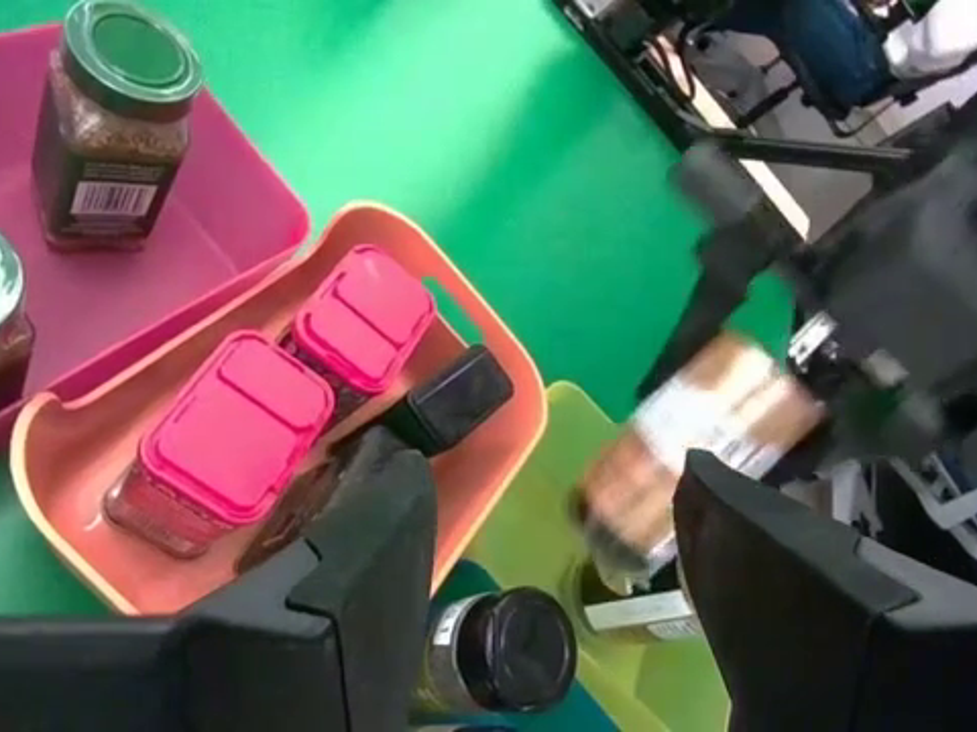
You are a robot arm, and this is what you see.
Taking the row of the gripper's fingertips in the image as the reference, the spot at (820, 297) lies above it.
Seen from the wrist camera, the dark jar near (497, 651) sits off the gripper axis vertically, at 4.6 inches down.
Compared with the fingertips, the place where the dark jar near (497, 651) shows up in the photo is lower.
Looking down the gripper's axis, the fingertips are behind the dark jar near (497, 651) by 3.4 inches.
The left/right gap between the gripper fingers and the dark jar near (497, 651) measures 0.3 inches to the left.
